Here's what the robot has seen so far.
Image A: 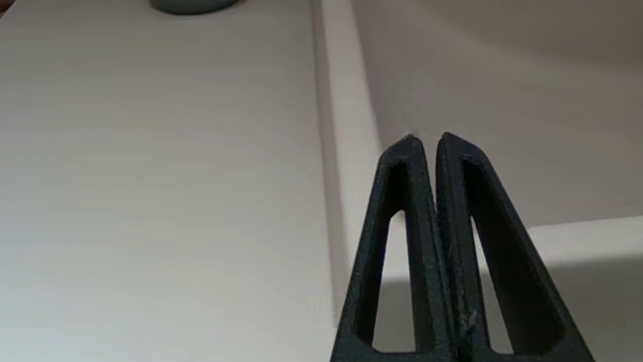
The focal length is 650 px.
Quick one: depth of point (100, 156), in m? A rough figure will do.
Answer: 0.33
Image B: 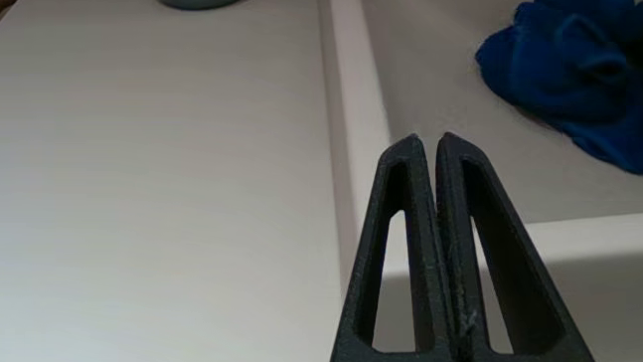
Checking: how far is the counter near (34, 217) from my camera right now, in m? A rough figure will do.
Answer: 0.29
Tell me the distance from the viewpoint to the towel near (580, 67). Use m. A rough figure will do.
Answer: 0.35
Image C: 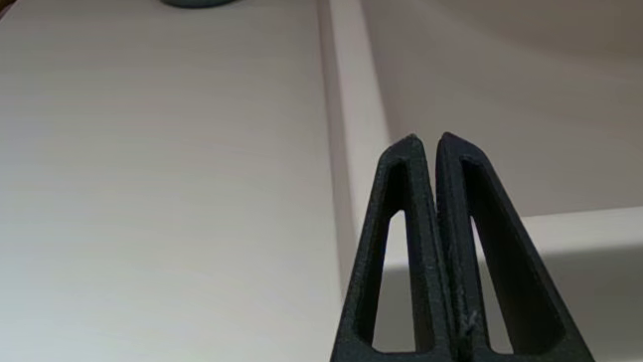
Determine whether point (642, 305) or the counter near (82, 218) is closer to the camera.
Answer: point (642, 305)
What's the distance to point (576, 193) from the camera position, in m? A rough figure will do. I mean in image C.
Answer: 0.35
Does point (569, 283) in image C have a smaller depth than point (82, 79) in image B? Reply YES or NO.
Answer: YES
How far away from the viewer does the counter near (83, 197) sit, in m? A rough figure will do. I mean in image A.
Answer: 0.30
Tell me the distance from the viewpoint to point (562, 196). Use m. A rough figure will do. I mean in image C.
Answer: 0.35
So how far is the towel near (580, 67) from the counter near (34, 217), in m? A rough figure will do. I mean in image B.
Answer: 0.29
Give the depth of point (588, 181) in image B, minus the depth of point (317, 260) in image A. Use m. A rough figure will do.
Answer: 0.09
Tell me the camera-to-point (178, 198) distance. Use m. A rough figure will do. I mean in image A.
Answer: 0.30
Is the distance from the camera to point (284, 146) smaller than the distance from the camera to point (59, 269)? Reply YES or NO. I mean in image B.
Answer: NO
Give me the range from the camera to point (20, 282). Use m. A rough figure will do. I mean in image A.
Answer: 0.26
